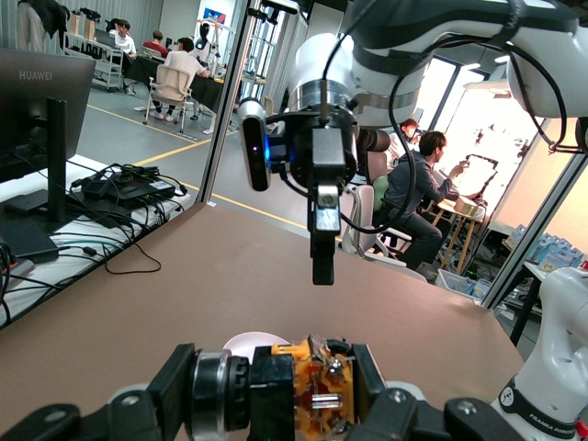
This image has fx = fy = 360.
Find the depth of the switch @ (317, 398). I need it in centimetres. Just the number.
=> 13.1
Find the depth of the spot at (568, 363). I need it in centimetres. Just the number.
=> 63.1
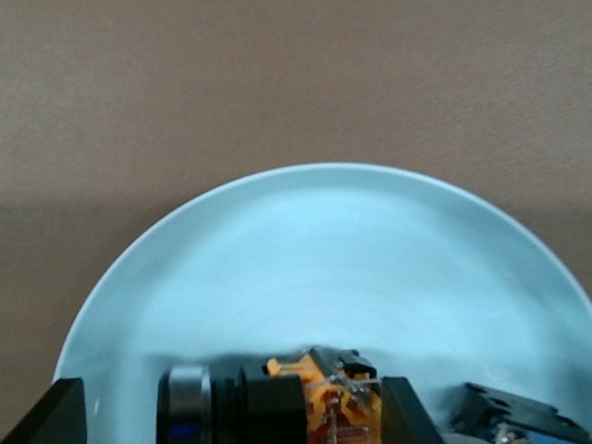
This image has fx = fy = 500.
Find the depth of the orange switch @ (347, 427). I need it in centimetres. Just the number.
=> 14.5
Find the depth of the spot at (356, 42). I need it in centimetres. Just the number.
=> 17.1
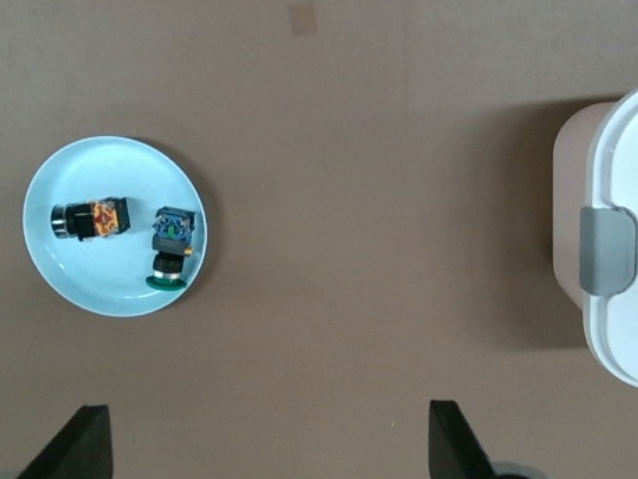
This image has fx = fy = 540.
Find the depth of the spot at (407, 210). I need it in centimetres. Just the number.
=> 53.9
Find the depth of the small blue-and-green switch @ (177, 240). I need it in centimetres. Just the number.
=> 52.0
